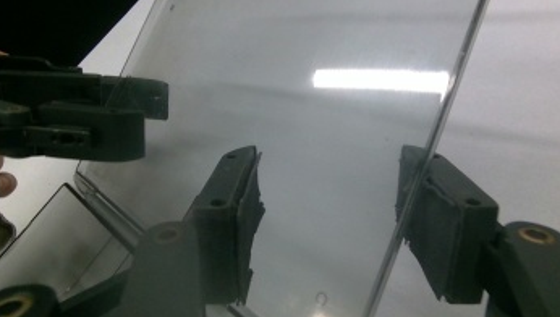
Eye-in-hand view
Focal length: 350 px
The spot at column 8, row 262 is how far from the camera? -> around 18.5cm
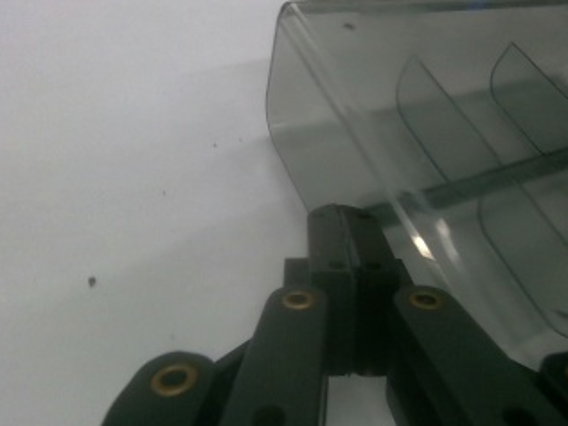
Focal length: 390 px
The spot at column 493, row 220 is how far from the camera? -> around 14.6cm
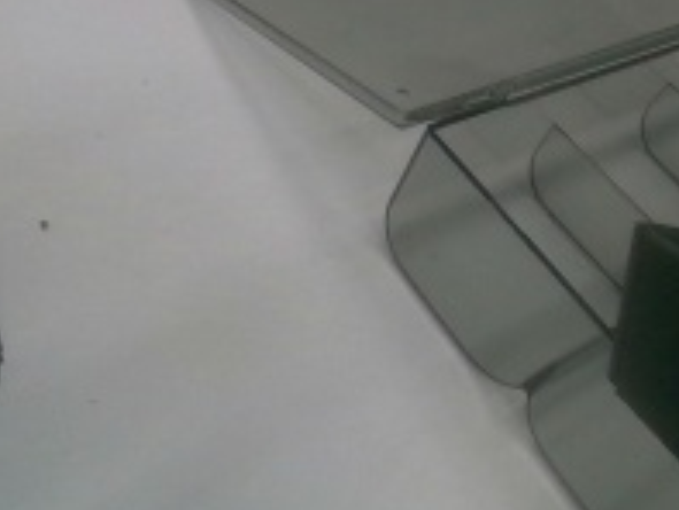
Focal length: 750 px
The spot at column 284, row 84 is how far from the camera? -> around 24.5cm
